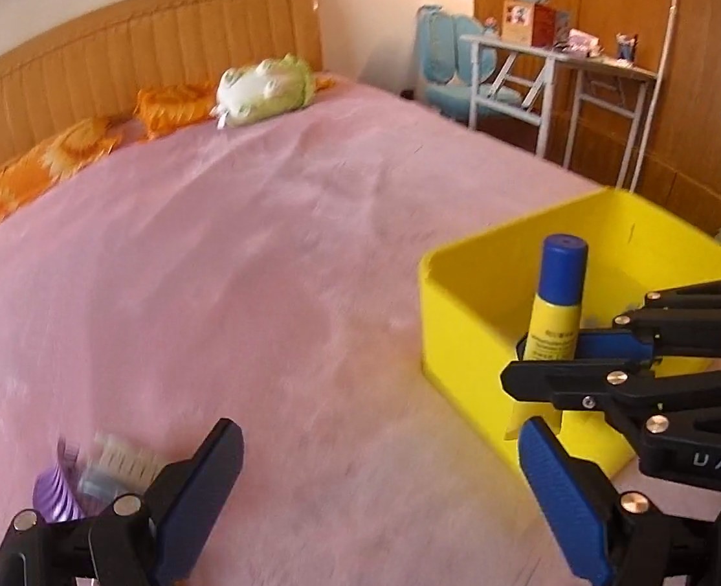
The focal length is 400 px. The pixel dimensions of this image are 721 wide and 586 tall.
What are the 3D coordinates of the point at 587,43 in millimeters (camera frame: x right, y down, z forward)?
(980, -1134, 1288)

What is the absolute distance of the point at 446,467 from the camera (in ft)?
0.951

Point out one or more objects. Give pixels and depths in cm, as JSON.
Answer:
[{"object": "yellow box", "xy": [448, 314], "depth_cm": 30.0}]

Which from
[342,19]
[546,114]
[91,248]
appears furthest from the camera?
[342,19]

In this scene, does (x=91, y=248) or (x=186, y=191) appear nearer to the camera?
(x=91, y=248)

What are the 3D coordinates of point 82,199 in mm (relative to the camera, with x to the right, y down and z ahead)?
(-701, -246, 804)

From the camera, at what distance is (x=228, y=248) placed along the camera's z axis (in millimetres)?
556

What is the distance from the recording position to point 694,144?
1.144 m

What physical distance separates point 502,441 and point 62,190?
124.2 cm

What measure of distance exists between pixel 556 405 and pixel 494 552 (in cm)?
17.4

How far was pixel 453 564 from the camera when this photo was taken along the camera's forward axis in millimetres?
221

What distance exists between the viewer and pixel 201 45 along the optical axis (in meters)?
1.356

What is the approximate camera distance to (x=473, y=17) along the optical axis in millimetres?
1922

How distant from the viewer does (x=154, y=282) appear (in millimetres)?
503

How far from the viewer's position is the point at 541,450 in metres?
0.094

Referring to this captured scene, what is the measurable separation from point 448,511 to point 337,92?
135.0 centimetres

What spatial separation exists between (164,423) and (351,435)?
18.0 cm

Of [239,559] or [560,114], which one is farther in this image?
[560,114]
